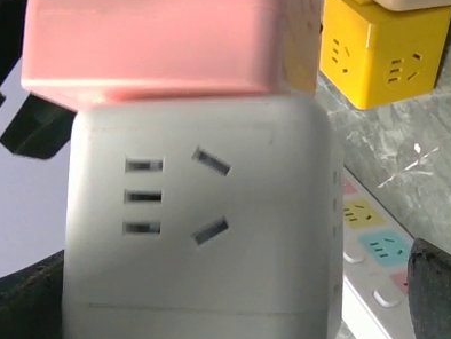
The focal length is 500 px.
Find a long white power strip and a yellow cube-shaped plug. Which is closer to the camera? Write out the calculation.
Long white power strip: at (377, 242), depth: about 36.3 cm
Yellow cube-shaped plug: at (380, 42), depth: about 28.5 cm
Comparison: 28.5 < 36.3
Closer to the camera: yellow cube-shaped plug
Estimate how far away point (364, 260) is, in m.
0.343
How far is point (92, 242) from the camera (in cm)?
10.0
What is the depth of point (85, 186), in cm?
10.2
